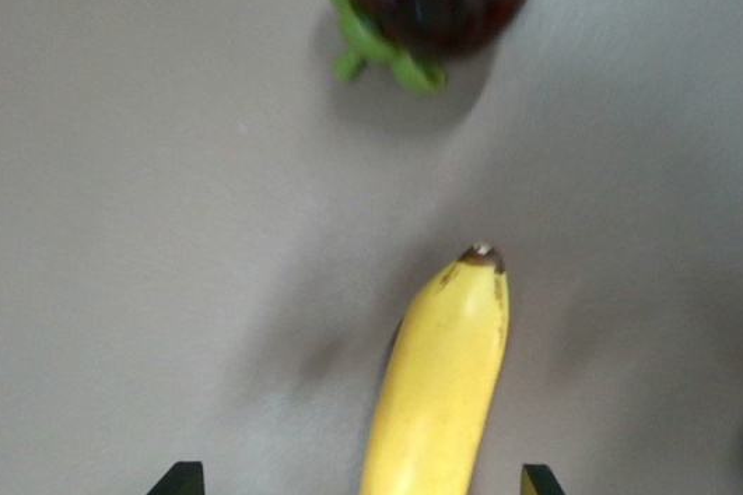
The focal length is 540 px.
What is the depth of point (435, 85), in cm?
18.6
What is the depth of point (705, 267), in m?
0.199
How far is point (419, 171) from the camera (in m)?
0.202
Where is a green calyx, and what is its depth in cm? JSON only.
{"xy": [370, 39], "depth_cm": 16.7}
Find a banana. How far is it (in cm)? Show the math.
Position in the image: (435, 422)
Opposite edges: (373, 426), (480, 436)
Span in pixels = √((480 − 373)² + (436 − 426)²) = 107 px
Real span ≈ 3.6 cm
Distance = focal length × real span ÷ span in pixels = 540 × 3.6 ÷ 107 = 18.2 cm
